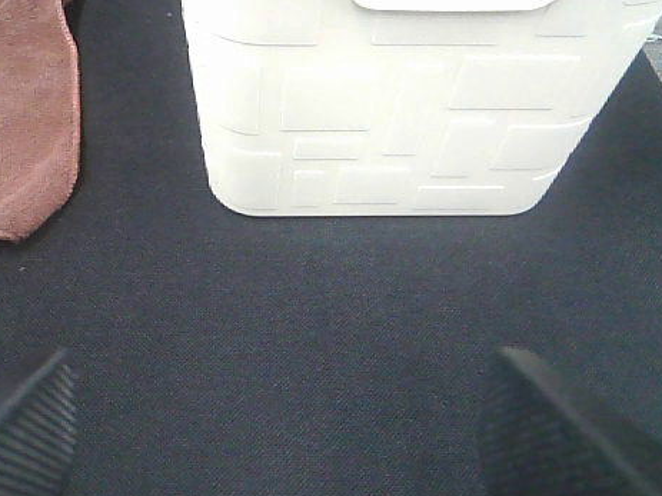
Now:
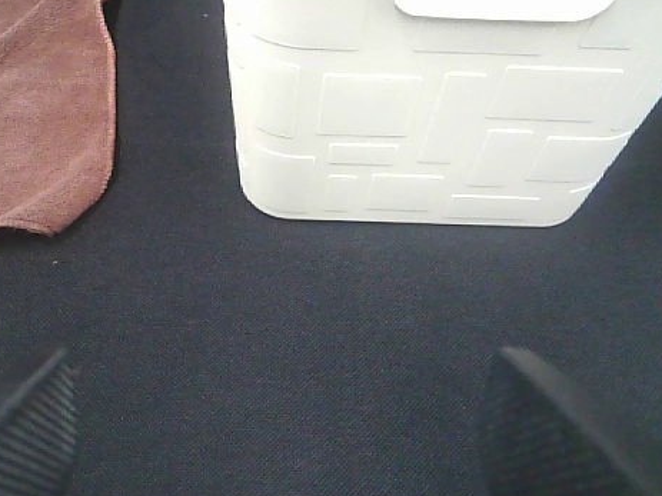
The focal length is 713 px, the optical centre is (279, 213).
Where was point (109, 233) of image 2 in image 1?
[76, 237]
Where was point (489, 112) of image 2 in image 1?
[450, 103]
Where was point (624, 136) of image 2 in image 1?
[584, 122]
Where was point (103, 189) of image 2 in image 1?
[69, 193]
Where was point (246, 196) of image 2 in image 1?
[215, 195]
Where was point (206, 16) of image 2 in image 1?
[170, 15]
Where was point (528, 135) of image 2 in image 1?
[490, 124]
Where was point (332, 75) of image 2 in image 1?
[293, 70]
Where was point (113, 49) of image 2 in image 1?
[76, 51]
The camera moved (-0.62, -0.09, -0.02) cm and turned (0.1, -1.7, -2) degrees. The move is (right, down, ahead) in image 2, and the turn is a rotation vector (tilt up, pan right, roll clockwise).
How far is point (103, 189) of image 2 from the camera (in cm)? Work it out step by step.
Same point in image 1: (69, 193)
Lens distortion: small
Without the rotation = (69, 193) rotated by (-0.1, 1.7, 2) degrees = (93, 188)
Parallax in x = 93 - 103 = -10 px
Pixels from centre = 93 - 279 = -186 px
Depth = (focal length · move right - pixels from centre · move ahead) / parallax = (713 · (-0.62) - (-186) · (-0.02)) / (-10) = (-442.06 - 3.72) / (-10) = -445.78 / (-10) = 44.6 cm
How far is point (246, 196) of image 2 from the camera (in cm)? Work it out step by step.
Same point in image 1: (215, 195)
Lens distortion: small
Without the rotation = (215, 195) rotated by (-0.1, 1.7, 2) degrees = (237, 194)
Parallax in x = 237 - 246 = -9 px, too small to triangulate
Estimated depth ≈ 45.5 cm
